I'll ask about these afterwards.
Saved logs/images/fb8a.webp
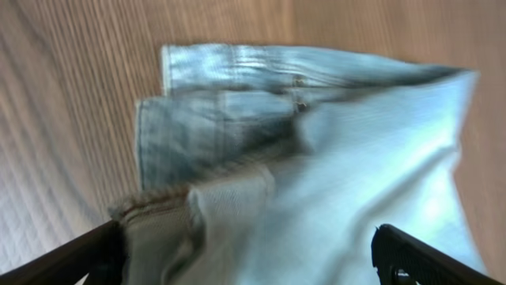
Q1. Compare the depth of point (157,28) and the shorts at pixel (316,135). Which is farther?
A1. The shorts at pixel (316,135) is further.

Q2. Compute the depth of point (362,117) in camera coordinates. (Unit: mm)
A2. 205 millimetres, roughly.

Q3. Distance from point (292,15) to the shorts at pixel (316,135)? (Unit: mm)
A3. My estimate is 94 millimetres.

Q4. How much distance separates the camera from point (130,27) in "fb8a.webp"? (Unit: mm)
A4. Estimated at 157 millimetres.

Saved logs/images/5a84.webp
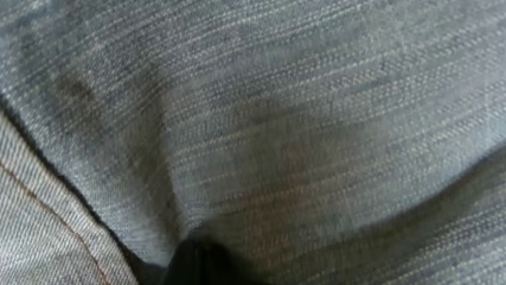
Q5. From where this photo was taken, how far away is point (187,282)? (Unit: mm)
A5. I'd say 71 millimetres.

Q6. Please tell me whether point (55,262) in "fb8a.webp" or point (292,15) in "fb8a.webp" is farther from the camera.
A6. Point (292,15) in "fb8a.webp" is the farther one.

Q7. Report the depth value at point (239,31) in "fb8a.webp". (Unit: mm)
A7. Close to 182 millimetres.

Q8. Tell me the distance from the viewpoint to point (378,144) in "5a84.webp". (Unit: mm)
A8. It's about 93 millimetres away.

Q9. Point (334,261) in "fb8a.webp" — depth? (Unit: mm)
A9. About 202 millimetres.

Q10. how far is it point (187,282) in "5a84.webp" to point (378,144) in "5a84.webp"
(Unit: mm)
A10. About 53 millimetres, straight-line.

